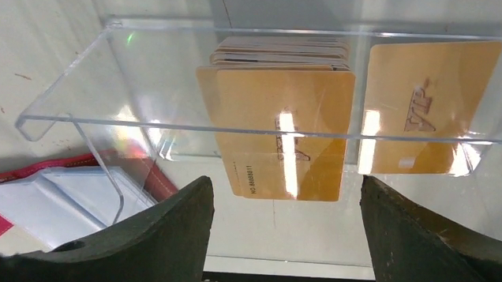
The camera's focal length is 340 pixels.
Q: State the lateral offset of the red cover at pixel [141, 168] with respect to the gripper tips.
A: Seen from the wrist camera, the red cover is offset from the fingertips by 9.5 cm left.
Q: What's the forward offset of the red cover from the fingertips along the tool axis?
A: Only counting the approach direction, the red cover is forward of the fingertip plane by 4.5 cm.
